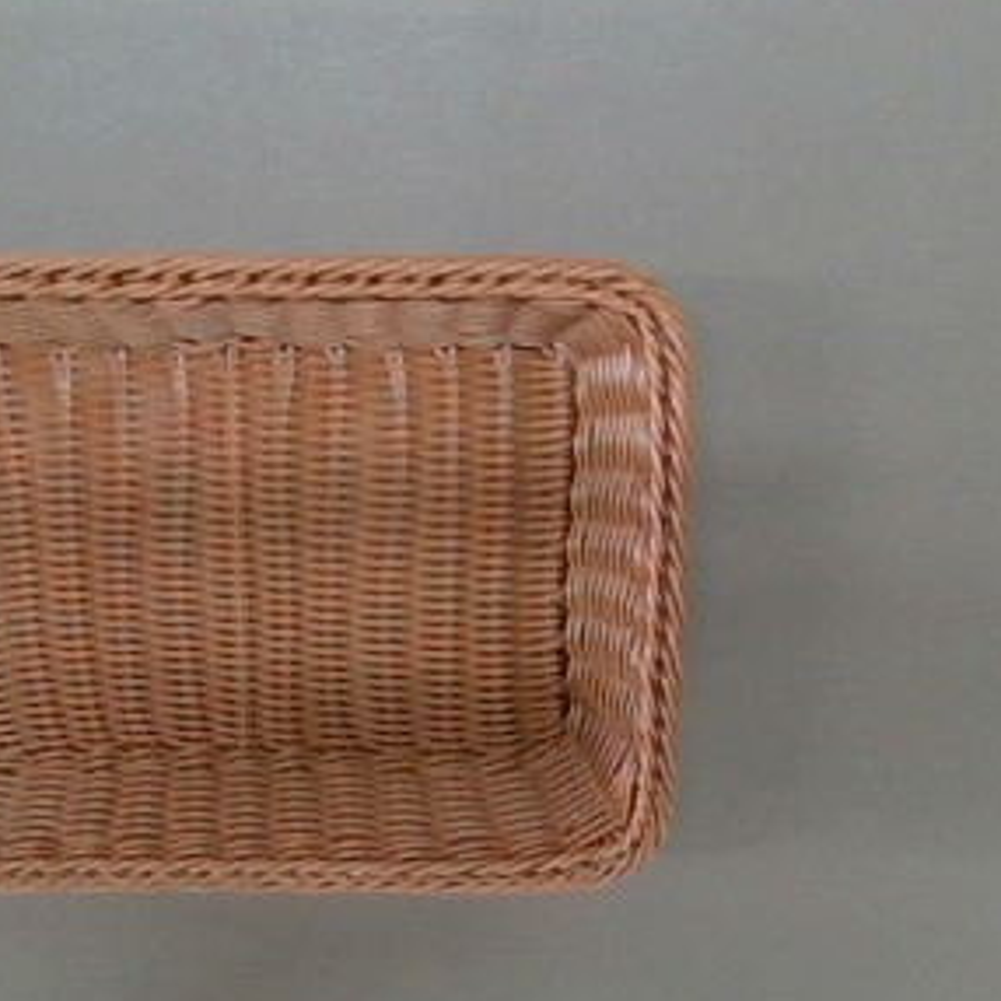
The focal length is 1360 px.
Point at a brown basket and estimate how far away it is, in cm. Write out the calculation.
Location: (180, 572)
Edge pixels: (208, 257), (208, 887)
Size in pixels = 887 − 257 = 630 px
Actual size ≈ 24.2 cm
Distance = focal length × actual size / size in pixels = 1360 × 24.2 / 630 = 52.2 cm
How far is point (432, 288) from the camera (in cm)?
47.5
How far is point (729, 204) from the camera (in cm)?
52.6
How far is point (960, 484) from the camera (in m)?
0.56
